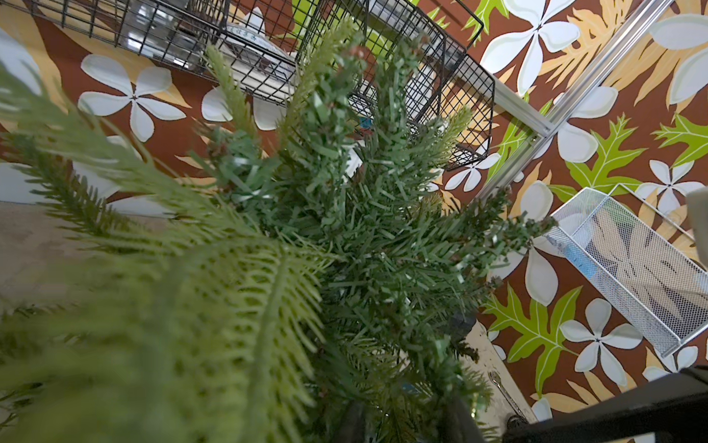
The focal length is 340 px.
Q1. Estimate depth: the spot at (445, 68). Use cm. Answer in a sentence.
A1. In camera coordinates, the spot at (445, 68) has a depth of 51.0 cm.

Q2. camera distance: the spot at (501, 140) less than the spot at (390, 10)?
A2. No.

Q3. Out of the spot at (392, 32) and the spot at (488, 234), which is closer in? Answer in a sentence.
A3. In this photo, of the spot at (392, 32) and the spot at (488, 234), the one closer to the camera is the spot at (488, 234).

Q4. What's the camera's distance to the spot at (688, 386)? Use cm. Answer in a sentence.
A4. The spot at (688, 386) has a depth from the camera of 11.0 cm.

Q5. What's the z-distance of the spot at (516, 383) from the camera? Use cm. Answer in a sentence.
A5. Along the camera's viewing axis, the spot at (516, 383) is 74.7 cm out.

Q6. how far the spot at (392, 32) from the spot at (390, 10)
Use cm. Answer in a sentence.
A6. The direct distance between the spot at (392, 32) and the spot at (390, 10) works out to 3.1 cm.

